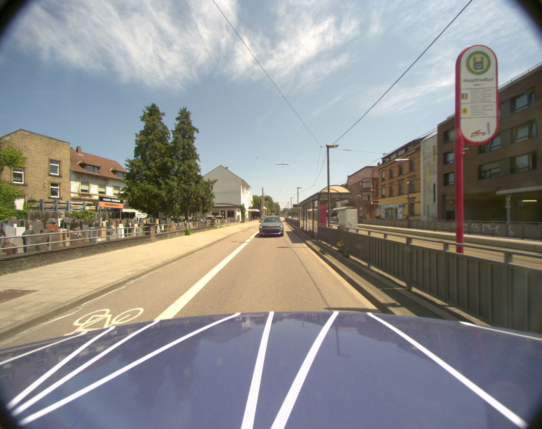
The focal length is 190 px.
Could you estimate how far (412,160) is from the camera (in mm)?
33042

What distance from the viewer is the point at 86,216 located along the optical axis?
19789 millimetres

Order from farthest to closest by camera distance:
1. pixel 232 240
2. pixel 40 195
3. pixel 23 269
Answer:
pixel 40 195
pixel 232 240
pixel 23 269

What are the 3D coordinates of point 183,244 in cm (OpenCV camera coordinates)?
(-501, 157, 1083)

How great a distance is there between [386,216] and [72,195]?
55.6 m

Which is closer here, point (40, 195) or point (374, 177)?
point (40, 195)

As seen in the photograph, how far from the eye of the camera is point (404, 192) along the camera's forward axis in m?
35.0

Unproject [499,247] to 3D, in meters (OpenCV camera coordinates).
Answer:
(11.26, 1.52, 9.42)

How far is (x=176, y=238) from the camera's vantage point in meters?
12.8

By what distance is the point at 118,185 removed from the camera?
111 feet

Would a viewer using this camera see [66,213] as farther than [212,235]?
Yes

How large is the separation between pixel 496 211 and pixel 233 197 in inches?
1776

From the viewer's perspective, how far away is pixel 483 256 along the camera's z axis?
789 centimetres

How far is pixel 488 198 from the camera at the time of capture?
26.4 m

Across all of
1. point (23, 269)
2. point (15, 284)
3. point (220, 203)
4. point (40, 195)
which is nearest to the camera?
point (15, 284)

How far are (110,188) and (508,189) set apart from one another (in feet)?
174

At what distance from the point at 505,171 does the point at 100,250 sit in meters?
32.9

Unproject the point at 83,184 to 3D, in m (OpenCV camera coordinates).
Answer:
(-28.67, -4.84, 29.00)

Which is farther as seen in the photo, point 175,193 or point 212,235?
point 175,193

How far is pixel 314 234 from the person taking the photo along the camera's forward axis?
454 inches

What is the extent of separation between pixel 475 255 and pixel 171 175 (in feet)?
90.0

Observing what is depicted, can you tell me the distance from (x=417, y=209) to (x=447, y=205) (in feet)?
16.3

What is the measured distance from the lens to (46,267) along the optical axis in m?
5.58
